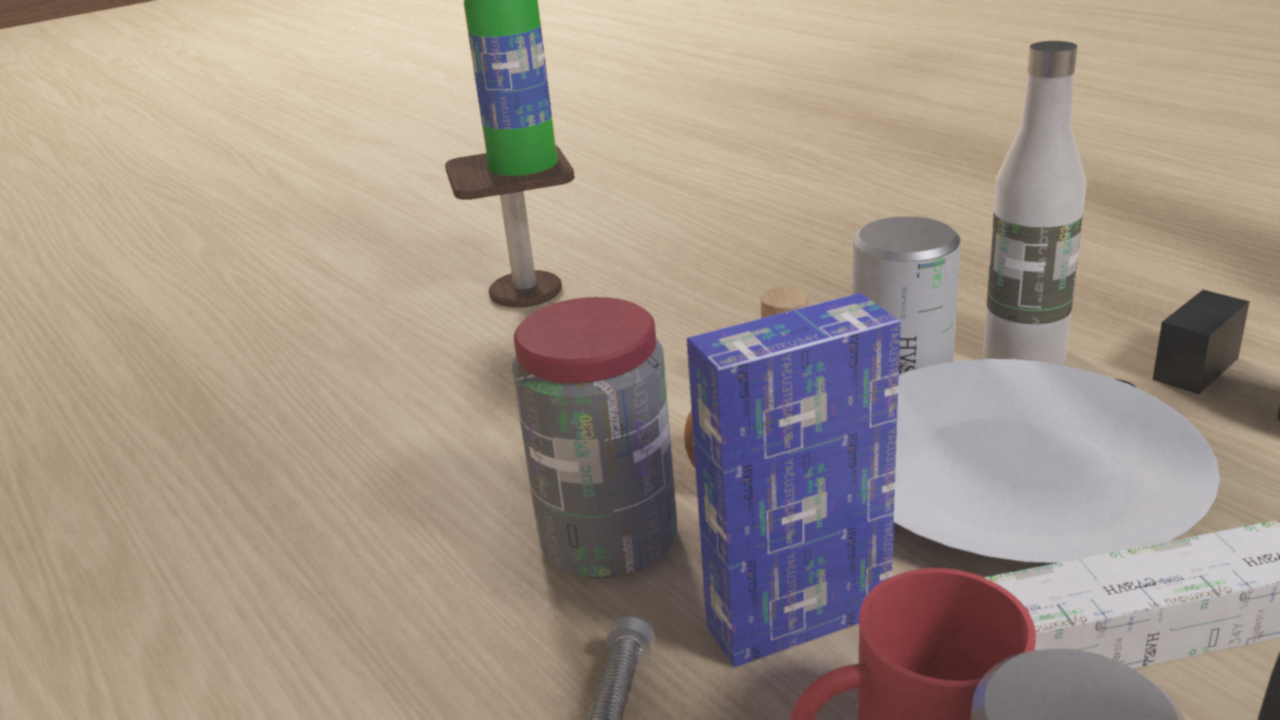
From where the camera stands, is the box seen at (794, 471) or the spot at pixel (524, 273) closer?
box seen at (794, 471)
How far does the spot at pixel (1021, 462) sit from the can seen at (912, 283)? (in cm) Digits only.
14.1
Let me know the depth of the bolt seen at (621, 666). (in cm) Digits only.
56.7
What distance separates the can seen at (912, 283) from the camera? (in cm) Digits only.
76.7
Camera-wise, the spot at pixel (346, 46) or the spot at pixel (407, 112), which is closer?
spot at pixel (407, 112)
